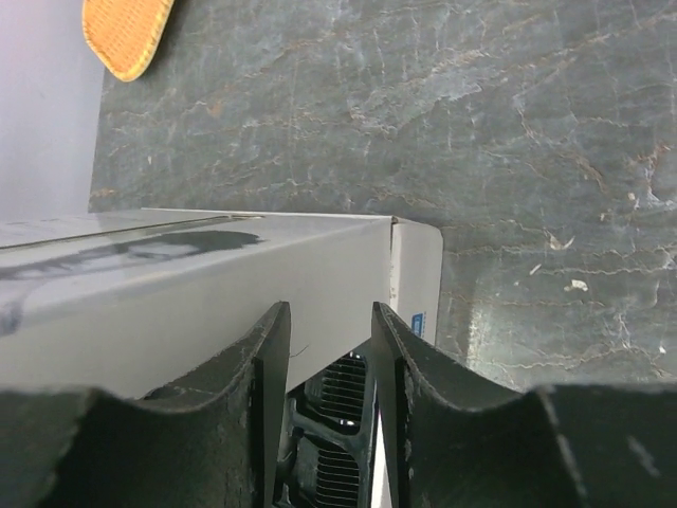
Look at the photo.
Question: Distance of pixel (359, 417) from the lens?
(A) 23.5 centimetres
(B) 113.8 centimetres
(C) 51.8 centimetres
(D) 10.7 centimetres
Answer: (A) 23.5 centimetres

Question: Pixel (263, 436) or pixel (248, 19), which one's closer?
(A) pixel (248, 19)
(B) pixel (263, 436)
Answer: (B) pixel (263, 436)

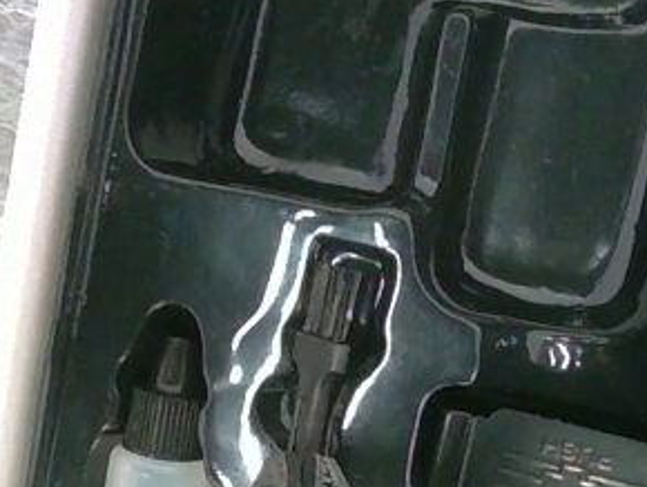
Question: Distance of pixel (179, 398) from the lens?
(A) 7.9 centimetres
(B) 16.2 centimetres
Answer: (B) 16.2 centimetres

